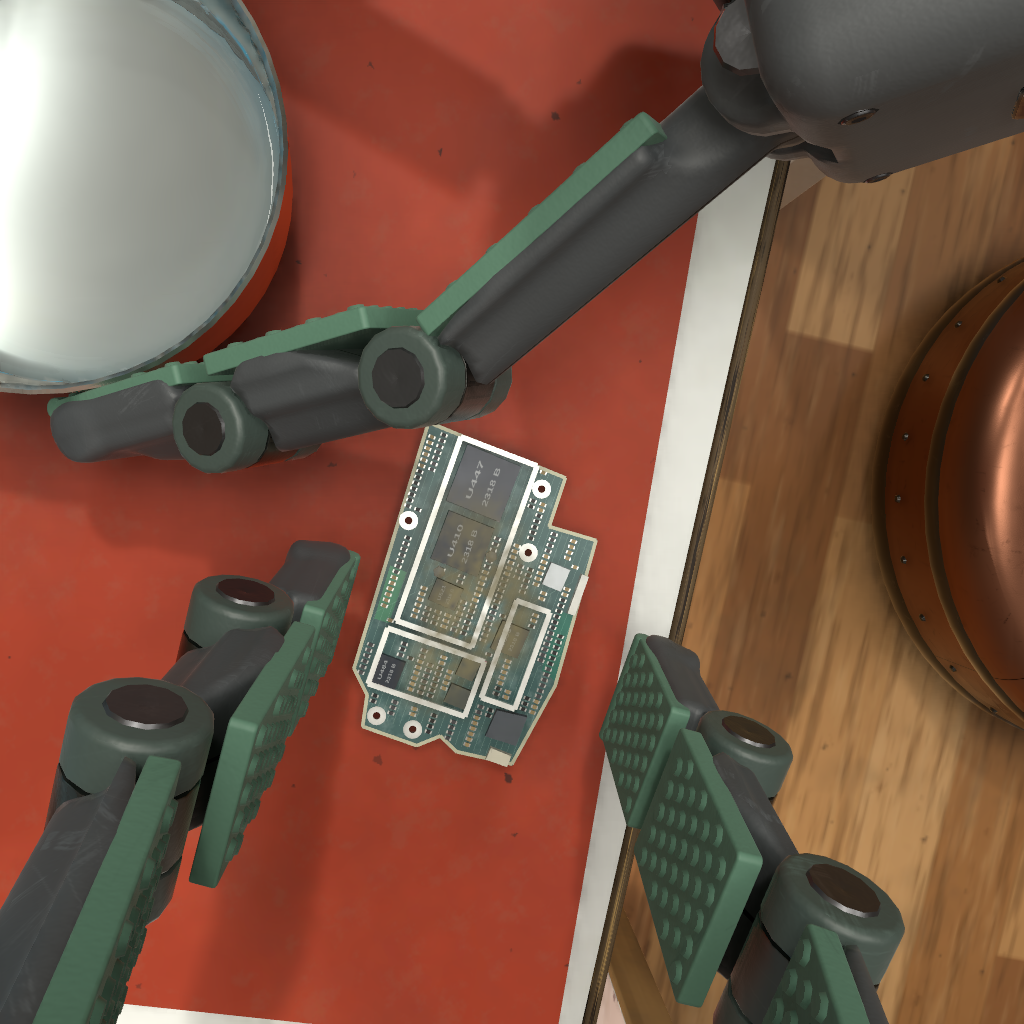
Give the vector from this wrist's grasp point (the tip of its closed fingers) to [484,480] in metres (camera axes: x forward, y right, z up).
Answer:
(0.035, -0.001, 0.040)

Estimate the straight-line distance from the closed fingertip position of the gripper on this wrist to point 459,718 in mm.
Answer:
42

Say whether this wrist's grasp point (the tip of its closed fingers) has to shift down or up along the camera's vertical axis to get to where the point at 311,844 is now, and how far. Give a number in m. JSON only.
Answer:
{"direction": "down", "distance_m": 0.042}

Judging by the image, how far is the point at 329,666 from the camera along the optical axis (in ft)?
0.671

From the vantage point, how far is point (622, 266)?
5.27 inches

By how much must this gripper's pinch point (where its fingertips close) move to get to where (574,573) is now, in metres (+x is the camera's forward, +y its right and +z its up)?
(0.039, 0.020, 0.019)

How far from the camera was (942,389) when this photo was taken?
829 mm

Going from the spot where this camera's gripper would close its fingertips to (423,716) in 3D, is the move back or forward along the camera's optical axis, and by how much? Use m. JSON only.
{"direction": "forward", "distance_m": 0.038}

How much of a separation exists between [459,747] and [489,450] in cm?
6.7

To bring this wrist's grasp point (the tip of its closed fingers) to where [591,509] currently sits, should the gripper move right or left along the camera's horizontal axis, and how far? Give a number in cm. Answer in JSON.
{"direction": "right", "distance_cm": 2.4}

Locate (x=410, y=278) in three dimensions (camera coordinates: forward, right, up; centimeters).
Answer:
(20.2, -2.2, 5.1)

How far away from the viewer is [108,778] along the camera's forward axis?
9.9 centimetres

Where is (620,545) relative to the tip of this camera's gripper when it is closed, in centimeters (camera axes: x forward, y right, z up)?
(4.2, 3.0, 2.5)

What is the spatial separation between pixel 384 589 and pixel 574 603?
0.043 m

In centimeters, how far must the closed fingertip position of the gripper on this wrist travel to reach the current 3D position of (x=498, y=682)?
3.9

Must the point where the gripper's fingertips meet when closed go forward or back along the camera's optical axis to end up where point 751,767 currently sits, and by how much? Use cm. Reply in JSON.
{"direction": "back", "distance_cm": 2.2}

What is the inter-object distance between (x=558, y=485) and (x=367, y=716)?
0.067 meters

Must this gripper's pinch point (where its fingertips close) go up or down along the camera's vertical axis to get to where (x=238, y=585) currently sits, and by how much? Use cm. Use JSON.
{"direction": "up", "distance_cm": 2.1}

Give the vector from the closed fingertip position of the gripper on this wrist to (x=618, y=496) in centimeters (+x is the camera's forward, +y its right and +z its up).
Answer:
(4.1, 3.0, 3.6)

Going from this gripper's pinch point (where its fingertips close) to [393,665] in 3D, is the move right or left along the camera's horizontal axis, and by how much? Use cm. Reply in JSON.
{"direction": "left", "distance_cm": 2.1}
